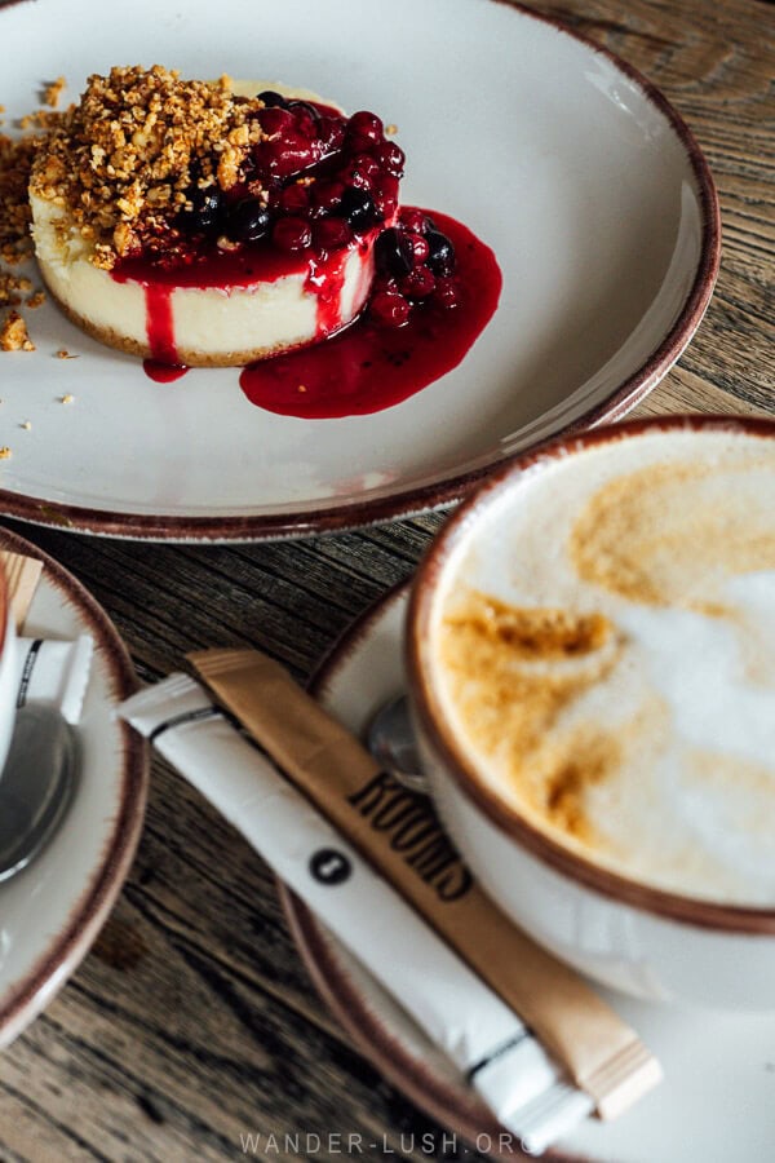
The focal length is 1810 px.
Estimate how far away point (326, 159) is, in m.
0.441
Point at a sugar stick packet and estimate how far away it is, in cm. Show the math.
Pixel: (363, 911)
Opposite edges: (150, 690), (568, 1128)
Size in the image = √((568 − 150)² + (1128 − 690)²) = 605 px
Physical size ≈ 10.0 cm
Distance = focal length × physical size / size in the image = 1810 × 10.0 / 605 = 29.9 cm
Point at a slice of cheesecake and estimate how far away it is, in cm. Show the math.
Pixel: (211, 216)
Opposite edges: (32, 213), (394, 219)
Size in the image = √((394 − 32)² + (219 − 213)²) = 362 px
Physical size ≈ 8.6 cm
Distance = focal length × physical size / size in the image = 1810 × 8.6 / 362 = 43.0 cm
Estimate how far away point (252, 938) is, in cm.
32.1
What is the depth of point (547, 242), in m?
0.463
